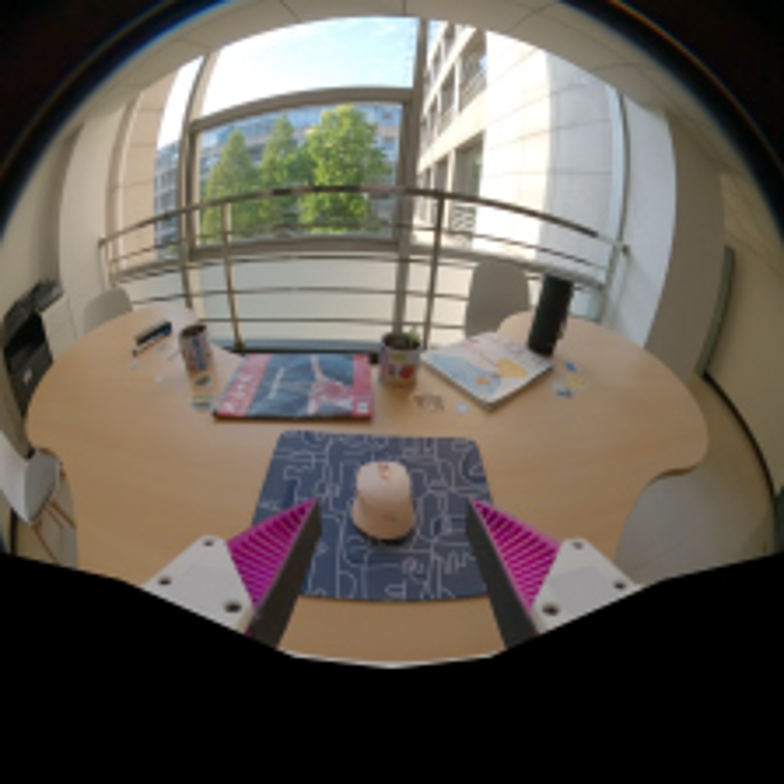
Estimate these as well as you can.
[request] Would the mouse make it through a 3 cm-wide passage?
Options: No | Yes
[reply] No
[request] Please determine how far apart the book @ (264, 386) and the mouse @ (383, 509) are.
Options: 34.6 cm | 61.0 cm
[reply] 34.6 cm
